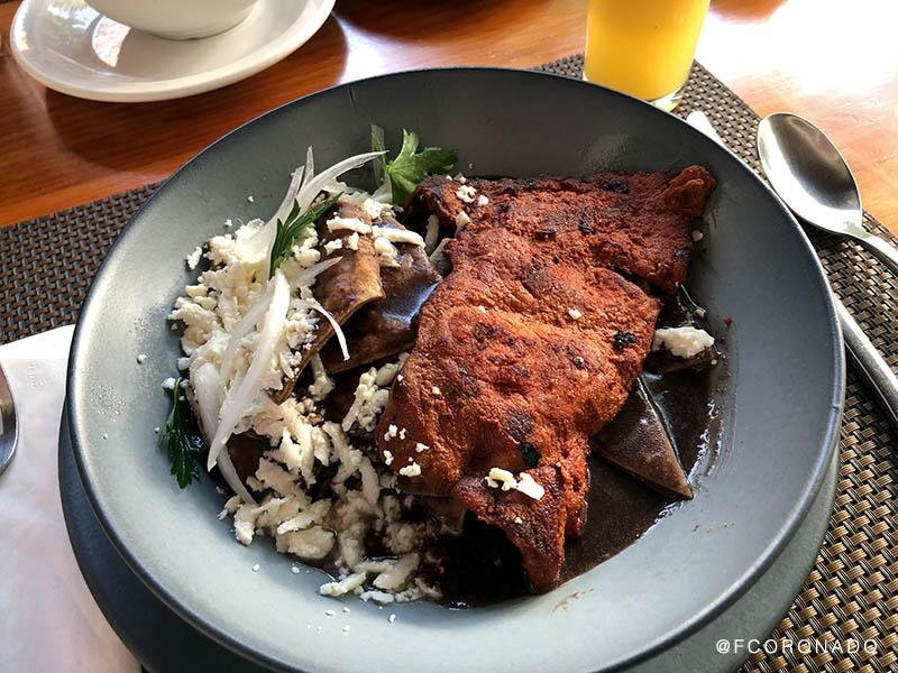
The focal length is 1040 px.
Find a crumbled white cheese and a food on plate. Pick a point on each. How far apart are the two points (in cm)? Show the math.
Crumbled white cheese: pixel (681, 341), depth ≈ 36.7 cm
Food on plate: pixel (445, 370), depth ≈ 34.7 cm
Offset across the image ≈ 8.4 cm
Depth offset = 36.7 - 34.7 = 2.0 cm
Distance = √(offset across the image² + depth offset²) = √(8.4² + 2.0²) = 8.6 cm
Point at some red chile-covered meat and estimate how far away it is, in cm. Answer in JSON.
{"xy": [534, 341], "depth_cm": 35.6}
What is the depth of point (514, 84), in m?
0.422
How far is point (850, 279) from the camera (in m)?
0.410
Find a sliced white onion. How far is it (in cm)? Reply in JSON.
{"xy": [256, 368], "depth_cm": 34.4}
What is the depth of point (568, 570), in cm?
33.1
